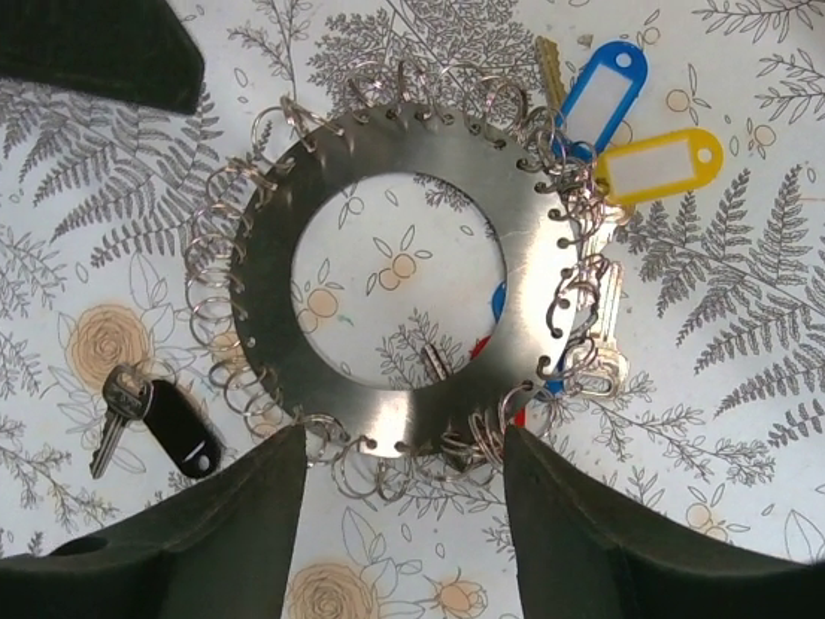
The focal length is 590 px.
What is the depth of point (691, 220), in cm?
21.9
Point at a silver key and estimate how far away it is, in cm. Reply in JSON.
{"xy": [127, 390], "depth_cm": 25.3}
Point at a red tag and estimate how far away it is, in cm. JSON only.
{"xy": [482, 342], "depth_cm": 23.3}
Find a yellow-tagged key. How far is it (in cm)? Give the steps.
Location: (681, 161)
Edge pixels: (602, 181), (722, 151)
Apparent size = sqrt((722 - 602)**2 + (181 - 151)**2) = 124 px
True size ~ 4.5 cm
Depth = focal length * true size / apparent size = 590 * 4.5 / 124 = 21.4 cm
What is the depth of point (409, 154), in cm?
23.1
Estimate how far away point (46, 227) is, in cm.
25.7
